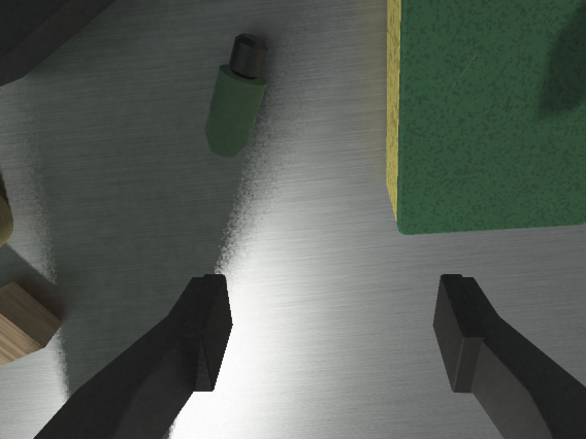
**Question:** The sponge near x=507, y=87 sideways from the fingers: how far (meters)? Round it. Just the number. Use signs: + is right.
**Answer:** 0.05

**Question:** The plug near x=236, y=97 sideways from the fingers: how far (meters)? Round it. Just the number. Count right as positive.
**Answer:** -0.04

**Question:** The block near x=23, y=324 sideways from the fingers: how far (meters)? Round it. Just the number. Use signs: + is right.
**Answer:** -0.16

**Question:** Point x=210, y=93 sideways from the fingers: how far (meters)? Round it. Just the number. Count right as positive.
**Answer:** -0.05

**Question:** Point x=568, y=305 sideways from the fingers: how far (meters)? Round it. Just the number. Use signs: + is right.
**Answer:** 0.13

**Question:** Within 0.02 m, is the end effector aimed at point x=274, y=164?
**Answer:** No

